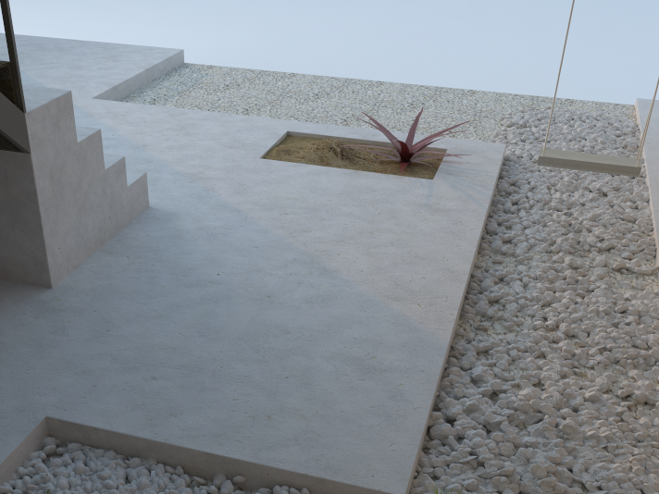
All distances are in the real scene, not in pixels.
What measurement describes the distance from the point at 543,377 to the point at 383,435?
2.51ft

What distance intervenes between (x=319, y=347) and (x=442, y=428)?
0.59m

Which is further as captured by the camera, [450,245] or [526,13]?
[526,13]

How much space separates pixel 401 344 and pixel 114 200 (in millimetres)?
1577

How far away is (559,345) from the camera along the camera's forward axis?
3.30m

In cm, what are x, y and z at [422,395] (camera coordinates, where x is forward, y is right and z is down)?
(279, 32, 51)

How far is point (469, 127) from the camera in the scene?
5.95 metres

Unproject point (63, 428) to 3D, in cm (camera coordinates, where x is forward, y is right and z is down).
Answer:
(259, -87, 59)

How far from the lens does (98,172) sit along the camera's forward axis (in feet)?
11.9

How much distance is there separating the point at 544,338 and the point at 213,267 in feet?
4.70

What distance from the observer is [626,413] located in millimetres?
2893

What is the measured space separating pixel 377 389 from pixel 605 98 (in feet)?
23.8

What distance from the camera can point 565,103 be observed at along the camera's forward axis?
6.57 metres

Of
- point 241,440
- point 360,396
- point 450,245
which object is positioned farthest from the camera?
point 450,245

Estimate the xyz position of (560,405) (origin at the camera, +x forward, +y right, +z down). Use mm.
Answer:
(2905, 818, 562)

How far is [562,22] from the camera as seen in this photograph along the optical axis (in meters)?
12.9

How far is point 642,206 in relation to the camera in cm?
463

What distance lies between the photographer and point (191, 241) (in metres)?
3.83

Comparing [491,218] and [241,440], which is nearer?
[241,440]

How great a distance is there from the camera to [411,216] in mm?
4205

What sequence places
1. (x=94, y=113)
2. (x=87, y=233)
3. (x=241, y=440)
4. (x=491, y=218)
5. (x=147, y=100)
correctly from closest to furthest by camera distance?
(x=241, y=440) → (x=87, y=233) → (x=491, y=218) → (x=94, y=113) → (x=147, y=100)

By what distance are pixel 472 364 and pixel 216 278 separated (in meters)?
1.14

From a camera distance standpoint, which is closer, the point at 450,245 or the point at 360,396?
the point at 360,396
